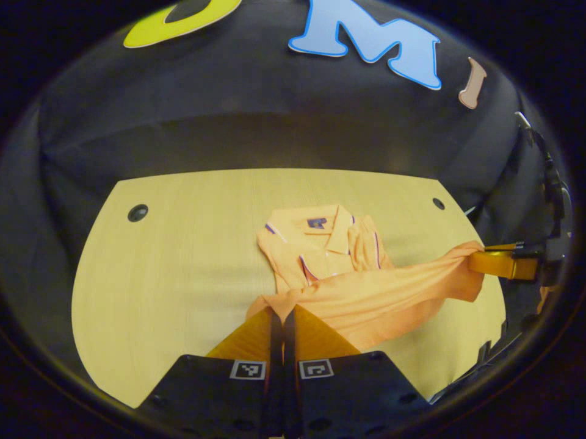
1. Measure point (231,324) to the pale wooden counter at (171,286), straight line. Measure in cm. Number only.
13.2
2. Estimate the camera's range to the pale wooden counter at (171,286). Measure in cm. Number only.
27.7
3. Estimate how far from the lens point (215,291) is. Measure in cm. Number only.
28.6
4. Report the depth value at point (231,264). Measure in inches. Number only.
12.9
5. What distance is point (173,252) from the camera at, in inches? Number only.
12.8
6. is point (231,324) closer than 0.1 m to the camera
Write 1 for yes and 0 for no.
0
